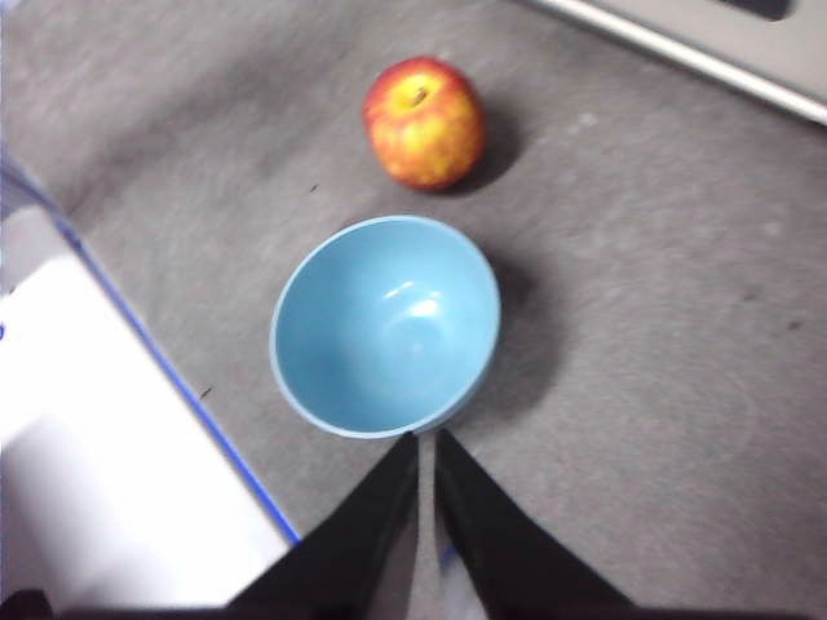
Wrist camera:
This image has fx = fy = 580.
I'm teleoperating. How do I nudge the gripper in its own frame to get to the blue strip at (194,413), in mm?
Left by 143 millimeters, down by 121 millimeters and forward by 212 millimeters.
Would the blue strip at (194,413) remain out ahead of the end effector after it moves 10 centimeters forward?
Yes.
